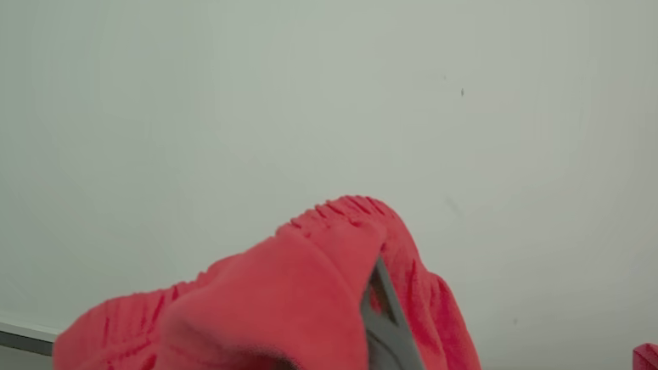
Of the two, pixel <46, 305> and pixel <355, 107>, which is closest to the camera? -> pixel <355, 107>
Of the two, pixel <8, 8> and pixel <449, 48>, which is closest to the camera? -> pixel <449, 48>
Of the two, pixel <15, 286> and pixel <231, 102>, which is closest to the camera? -> pixel <231, 102>
Estimate, in the real 3D scene, the distance from pixel <449, 48> to pixel <498, 245>. [cm] Roughly is fine. -> approximately 29cm
I need the actual distance from pixel <231, 102> to pixel <15, 286>, not the on-screen one. [cm] Roughly is fine. -> approximately 59cm
What's the z-distance of pixel <498, 245> from the camera (cm)? Roughly is fine. -> approximately 59cm
